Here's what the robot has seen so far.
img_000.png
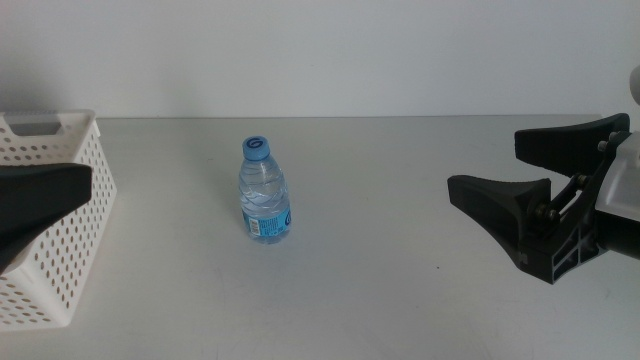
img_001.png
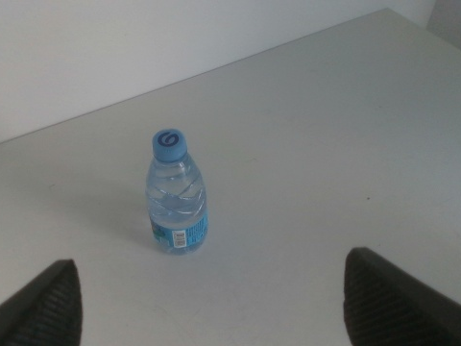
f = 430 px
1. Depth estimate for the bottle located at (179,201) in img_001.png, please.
Its depth is about 43.1 cm.
